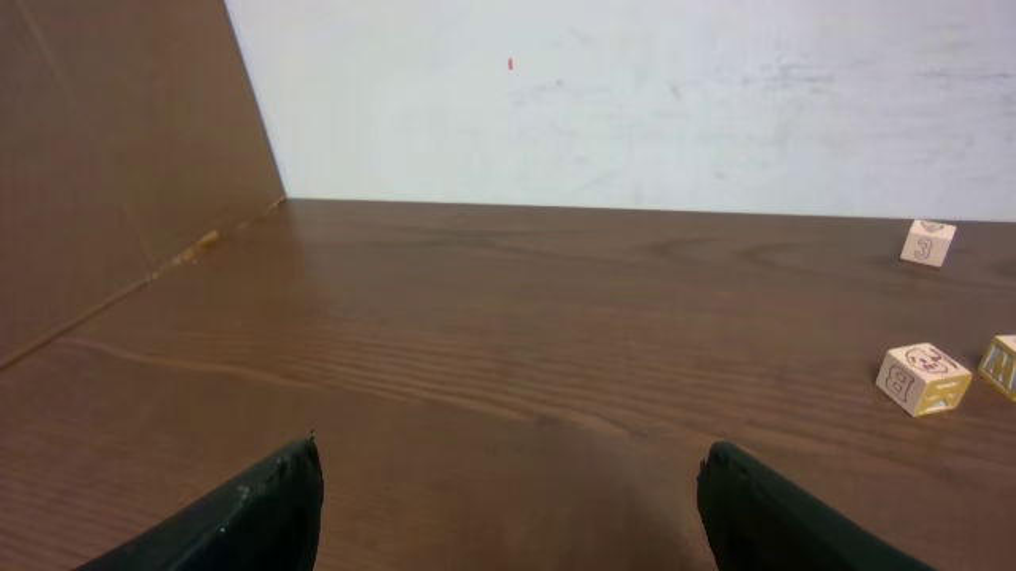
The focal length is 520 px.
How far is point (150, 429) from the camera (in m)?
0.358
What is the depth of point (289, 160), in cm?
72.3
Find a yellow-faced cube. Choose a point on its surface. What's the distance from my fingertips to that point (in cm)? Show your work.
Where the fingertips would meet: pixel (505, 469), depth ~ 9.5 cm
Yellow-faced cube: pixel (923, 379), depth ~ 29.7 cm
Ahead = object depth - fingertip depth = 29.7 - 9.5 = 20.2 cm
Right of the fingertips ~ 24.1 cm
Down from the fingertips ~ 2.1 cm
Total distance = sqrt(ahead**2 + right**2 + down**2) = sqrt(20.2**2 + 24.1**2 + 2.1**2) = 31.5 cm
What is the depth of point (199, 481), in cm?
31.4
